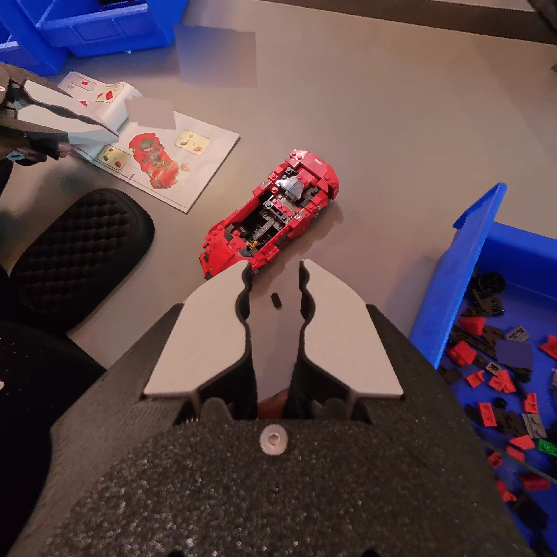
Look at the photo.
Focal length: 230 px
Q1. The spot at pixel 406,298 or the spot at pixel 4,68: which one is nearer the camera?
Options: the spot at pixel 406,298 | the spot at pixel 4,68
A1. the spot at pixel 406,298

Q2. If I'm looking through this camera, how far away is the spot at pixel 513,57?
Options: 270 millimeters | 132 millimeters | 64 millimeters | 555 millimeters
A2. 270 millimeters

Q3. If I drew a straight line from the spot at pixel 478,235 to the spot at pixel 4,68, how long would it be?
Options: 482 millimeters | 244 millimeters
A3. 482 millimeters

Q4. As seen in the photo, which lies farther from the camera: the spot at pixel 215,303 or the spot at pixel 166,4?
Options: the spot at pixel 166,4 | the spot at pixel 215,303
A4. the spot at pixel 166,4

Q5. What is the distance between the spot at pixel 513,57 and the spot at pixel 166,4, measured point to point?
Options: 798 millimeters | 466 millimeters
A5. 466 millimeters

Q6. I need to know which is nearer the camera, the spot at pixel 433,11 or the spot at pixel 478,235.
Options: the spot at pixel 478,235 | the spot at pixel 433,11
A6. the spot at pixel 478,235

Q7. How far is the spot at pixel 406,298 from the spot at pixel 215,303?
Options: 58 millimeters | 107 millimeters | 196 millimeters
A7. 196 millimeters

